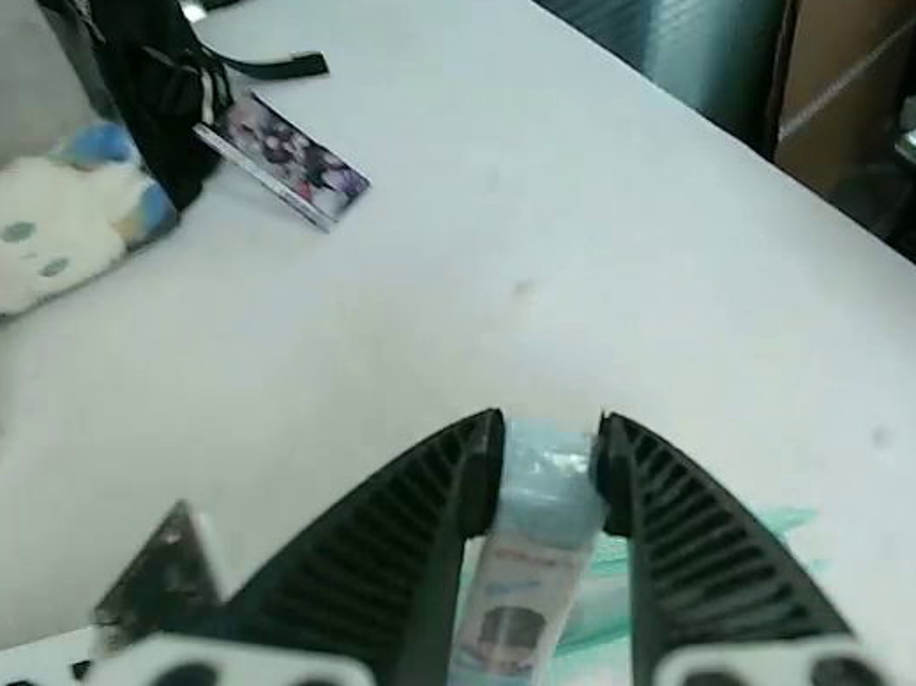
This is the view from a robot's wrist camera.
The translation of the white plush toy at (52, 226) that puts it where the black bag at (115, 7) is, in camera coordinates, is 40 millimeters to the right, 117 millimeters up and 9 millimeters back.
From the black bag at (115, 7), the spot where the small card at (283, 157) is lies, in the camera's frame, 58 millimeters to the right, 65 millimeters down and 89 millimeters forward.
